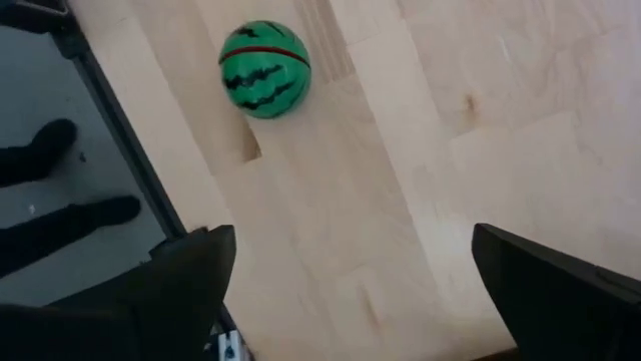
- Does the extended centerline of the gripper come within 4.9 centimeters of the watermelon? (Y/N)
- N
